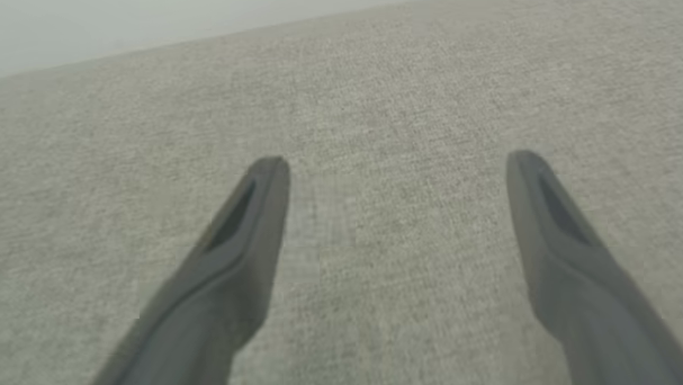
[INFO] pixel [424, 272] distance to camera (cm): 14.4
[INFO] pixel [218, 345] camera distance (cm): 8.2
[INFO] pixel [188, 337] distance to camera (cm): 7.7
[INFO] camera-to-pixel [187, 71] distance (cm): 27.4
[INFO] more remote of pixel [156, 193] and pixel [648, 8]: pixel [648, 8]
[INFO] camera-to-pixel [509, 36] distance (cm): 24.3
[INFO] 3D distance between pixel [218, 345] and pixel [648, 8] (cm): 25.8
[INFO] line length pixel [187, 71] to pixel [188, 337] (cm): 21.8
